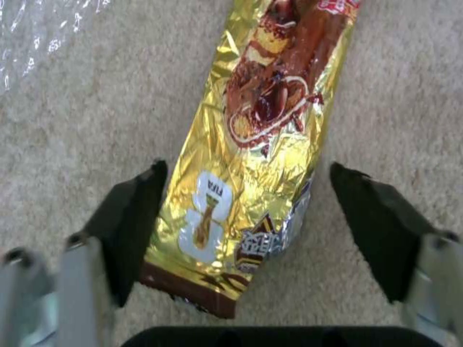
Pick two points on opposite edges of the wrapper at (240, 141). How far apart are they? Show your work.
True size ≈ 6.5 cm
Edges: (191, 124), (315, 167)
Size in the image = √((315 − 191)² + (167 − 124)²) = 131 px
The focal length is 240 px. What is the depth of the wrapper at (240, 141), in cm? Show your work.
Distance = focal length × true size / size in the image = 240 × 6.5 / 131 = 11.9 cm
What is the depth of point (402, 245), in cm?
8.2
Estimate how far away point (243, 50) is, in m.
0.128
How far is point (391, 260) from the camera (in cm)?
8.7
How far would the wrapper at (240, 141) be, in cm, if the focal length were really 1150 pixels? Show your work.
Distance = focal length × true size / size in the image = 1150 × 6.5 / 131 = 57.1 cm
